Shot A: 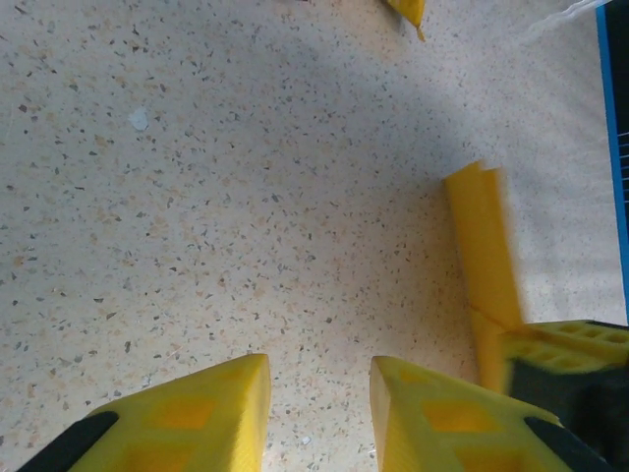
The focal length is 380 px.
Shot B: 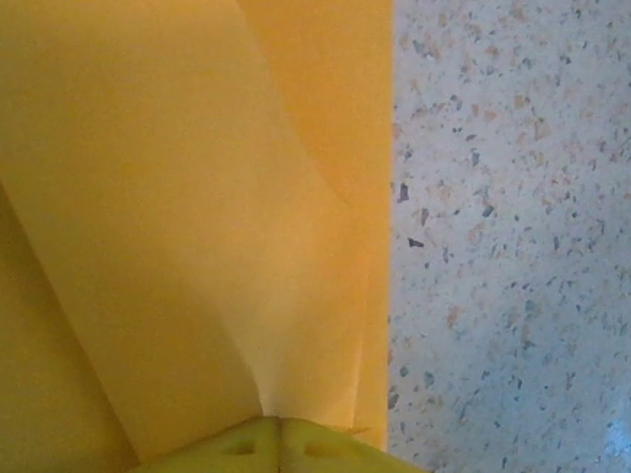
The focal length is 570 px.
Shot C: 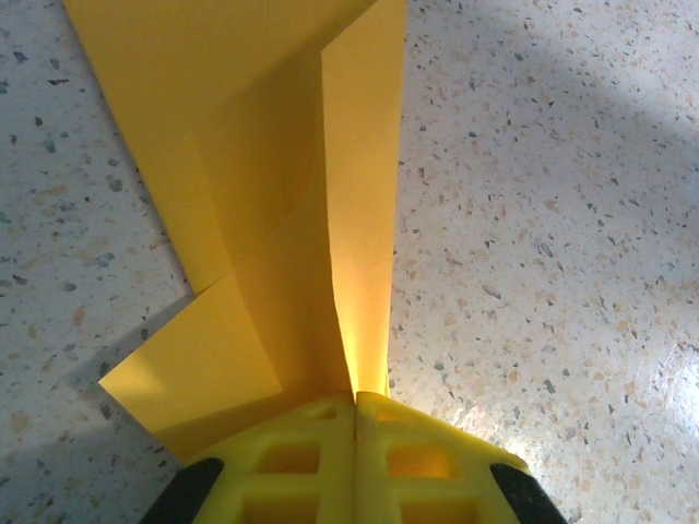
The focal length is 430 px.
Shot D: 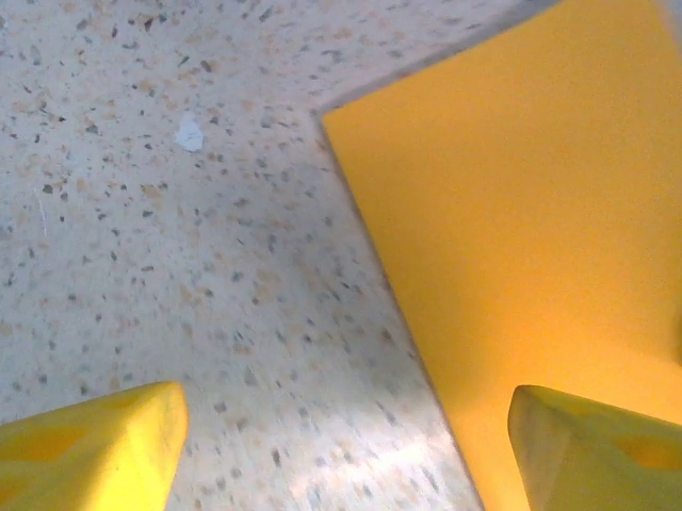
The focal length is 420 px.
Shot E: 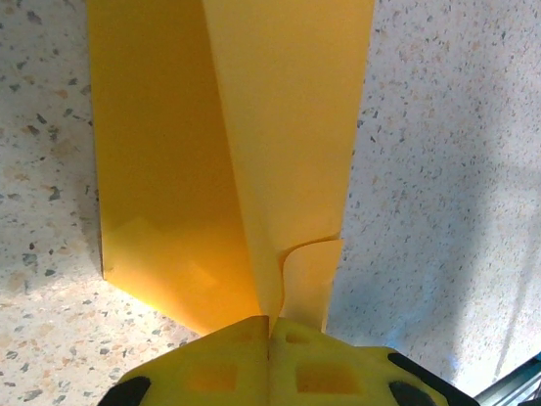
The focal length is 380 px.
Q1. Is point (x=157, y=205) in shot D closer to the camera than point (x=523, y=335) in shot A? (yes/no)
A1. yes

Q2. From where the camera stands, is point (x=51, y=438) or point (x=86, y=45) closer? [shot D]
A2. point (x=51, y=438)

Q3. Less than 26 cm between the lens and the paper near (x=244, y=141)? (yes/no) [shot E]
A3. yes

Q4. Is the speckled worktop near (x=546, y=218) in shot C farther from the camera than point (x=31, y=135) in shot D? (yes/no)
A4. yes

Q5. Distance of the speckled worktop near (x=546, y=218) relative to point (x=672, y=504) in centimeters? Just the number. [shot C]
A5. 8.7

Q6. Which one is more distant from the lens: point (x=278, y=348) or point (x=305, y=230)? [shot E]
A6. point (x=305, y=230)

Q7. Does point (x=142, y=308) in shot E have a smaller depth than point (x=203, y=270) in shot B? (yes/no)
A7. no

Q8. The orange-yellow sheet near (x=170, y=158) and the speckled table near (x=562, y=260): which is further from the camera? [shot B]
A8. speckled table

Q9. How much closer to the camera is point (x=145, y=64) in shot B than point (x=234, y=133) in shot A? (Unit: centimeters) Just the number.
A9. 12.3

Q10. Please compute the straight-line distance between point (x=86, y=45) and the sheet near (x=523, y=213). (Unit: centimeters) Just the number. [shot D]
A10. 13.2

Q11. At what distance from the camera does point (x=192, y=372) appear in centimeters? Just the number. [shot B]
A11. 7.8

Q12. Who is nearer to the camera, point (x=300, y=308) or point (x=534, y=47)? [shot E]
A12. point (x=300, y=308)

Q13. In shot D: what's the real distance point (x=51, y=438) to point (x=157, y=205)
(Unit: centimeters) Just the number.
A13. 6.2

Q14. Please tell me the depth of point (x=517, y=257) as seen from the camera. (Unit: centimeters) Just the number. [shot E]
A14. 32.6

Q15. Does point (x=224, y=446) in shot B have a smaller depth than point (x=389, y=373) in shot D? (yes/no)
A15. yes

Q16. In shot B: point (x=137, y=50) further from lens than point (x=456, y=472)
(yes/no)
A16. no

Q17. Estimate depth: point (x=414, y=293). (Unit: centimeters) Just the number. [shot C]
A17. 11.3

